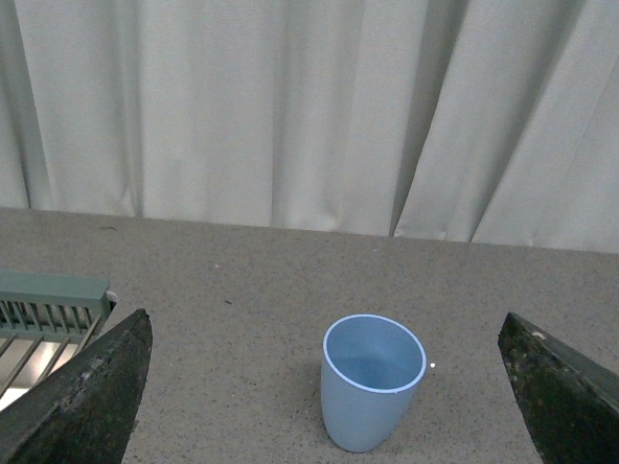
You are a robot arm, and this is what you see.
| Image up/down needed from the gripper axis for the blue cup at (x=373, y=367) | down |
| sideways move to the blue cup at (x=373, y=367) | right by 7.3 cm |
| forward distance from the gripper tips along the approach axis to the blue cup at (x=373, y=367) | 19.6 cm |
